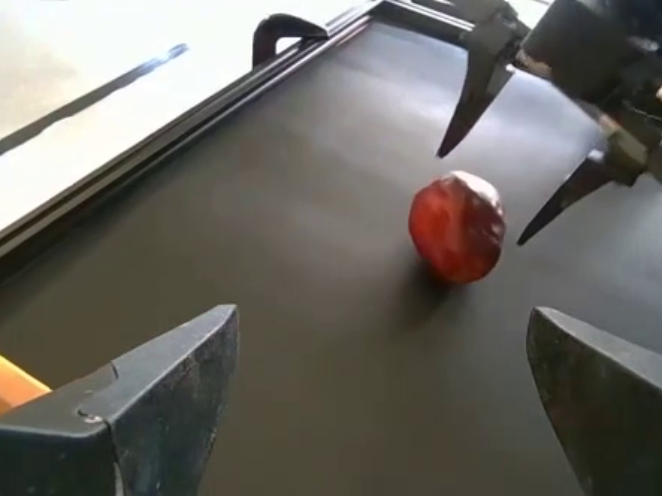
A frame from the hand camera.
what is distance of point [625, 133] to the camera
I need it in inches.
10.3 inches
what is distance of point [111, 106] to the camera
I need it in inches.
75.7 inches
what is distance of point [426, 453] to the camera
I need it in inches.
10.8 inches
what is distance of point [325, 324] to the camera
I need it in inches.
12.8 inches
